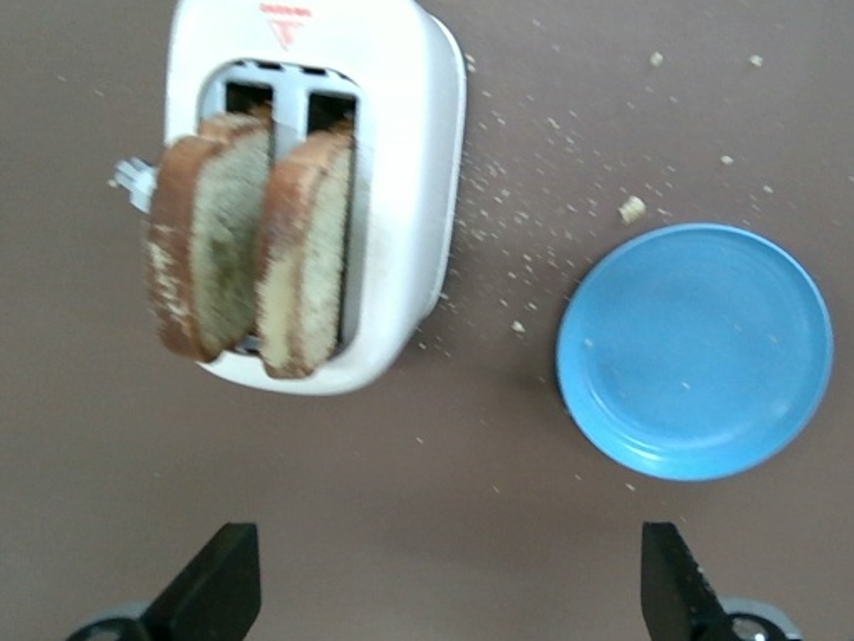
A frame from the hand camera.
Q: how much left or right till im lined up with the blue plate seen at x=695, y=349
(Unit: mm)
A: right by 163
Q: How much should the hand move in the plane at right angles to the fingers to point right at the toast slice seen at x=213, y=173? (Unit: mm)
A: left by 106 / up by 101
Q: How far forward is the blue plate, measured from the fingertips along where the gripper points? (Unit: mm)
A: 330
